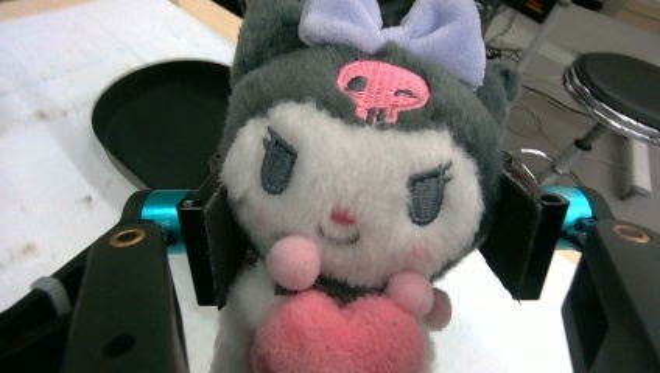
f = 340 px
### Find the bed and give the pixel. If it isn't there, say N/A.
N/A

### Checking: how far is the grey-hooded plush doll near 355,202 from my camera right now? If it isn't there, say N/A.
Roughly 75 mm.

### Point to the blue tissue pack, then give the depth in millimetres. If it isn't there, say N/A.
N/A

